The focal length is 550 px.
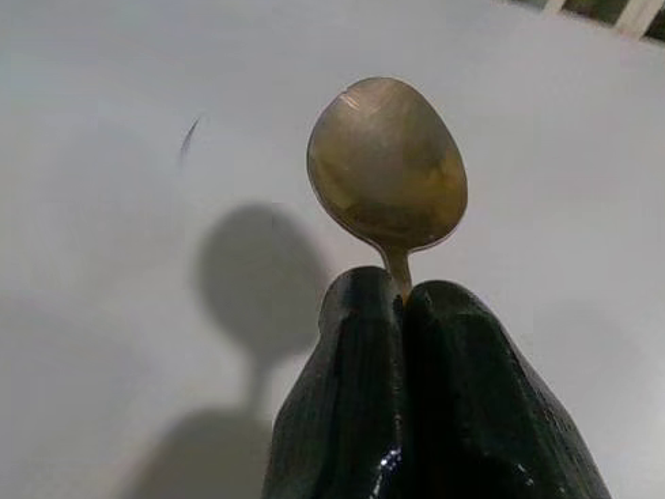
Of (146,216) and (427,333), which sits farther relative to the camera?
(146,216)

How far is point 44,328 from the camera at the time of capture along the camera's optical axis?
12.1 cm

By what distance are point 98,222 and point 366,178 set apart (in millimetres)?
73

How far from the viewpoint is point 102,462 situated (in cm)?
10.1

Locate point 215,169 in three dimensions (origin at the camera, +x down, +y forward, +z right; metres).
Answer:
(-0.026, 0.183, -0.038)

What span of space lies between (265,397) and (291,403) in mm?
55

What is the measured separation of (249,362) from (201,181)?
0.07 m

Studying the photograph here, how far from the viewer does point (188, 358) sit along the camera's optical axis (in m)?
0.12

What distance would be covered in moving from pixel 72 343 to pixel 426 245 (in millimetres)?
81

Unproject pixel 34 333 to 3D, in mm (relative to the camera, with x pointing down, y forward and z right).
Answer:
(18, 119, -63)

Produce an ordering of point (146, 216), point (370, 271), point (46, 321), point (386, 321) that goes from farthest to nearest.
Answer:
point (146, 216) → point (46, 321) → point (370, 271) → point (386, 321)

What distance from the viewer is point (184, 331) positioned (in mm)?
129

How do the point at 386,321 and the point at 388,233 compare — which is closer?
the point at 386,321

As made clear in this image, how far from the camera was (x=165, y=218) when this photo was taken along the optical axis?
0.16 meters

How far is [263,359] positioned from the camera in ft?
0.42

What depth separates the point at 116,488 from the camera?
9.9cm

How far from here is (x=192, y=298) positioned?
13.7 centimetres

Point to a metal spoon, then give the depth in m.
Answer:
[386,165], 0.131 m
